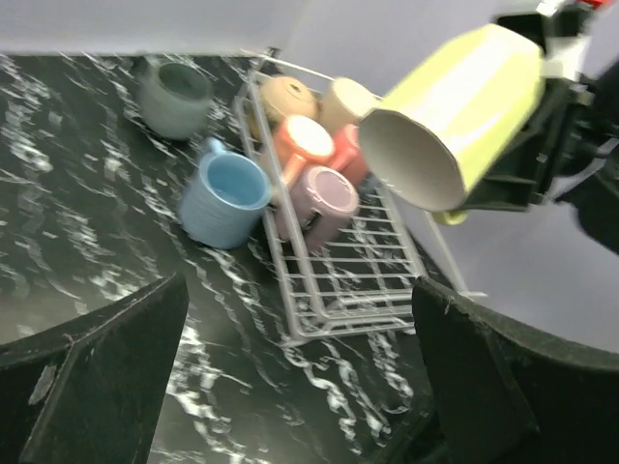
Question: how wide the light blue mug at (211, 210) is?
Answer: Something like 9.4 centimetres.

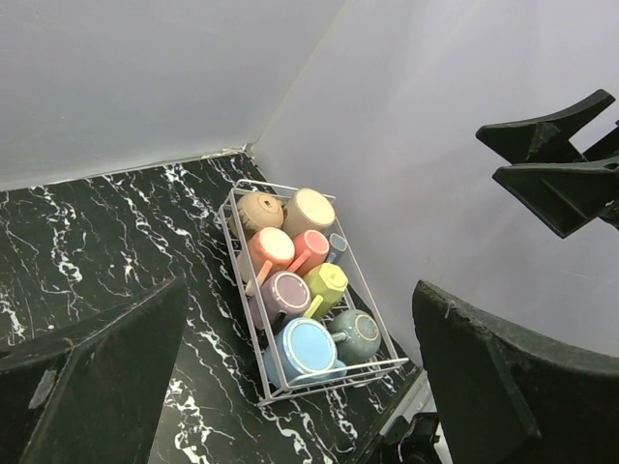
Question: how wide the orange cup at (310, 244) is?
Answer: Something like 6.1 centimetres.

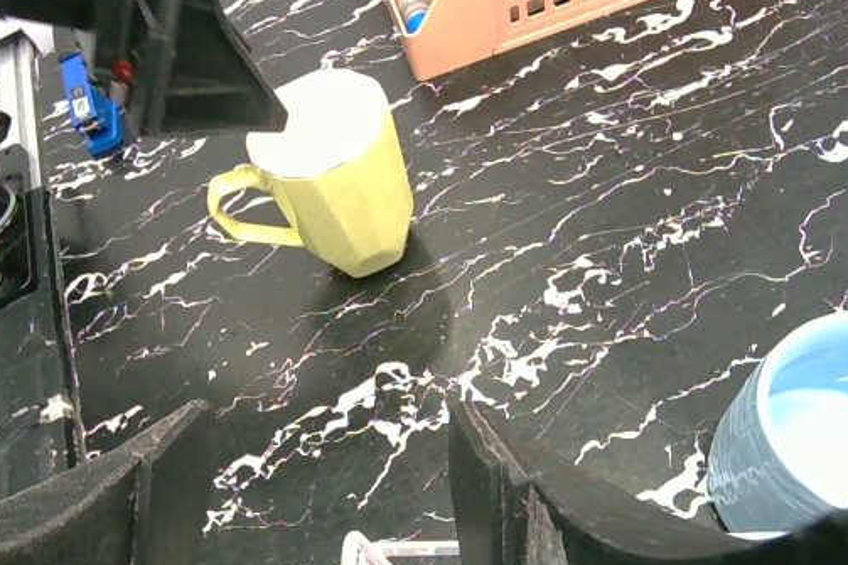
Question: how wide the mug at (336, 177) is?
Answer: Something like 10.1 centimetres.

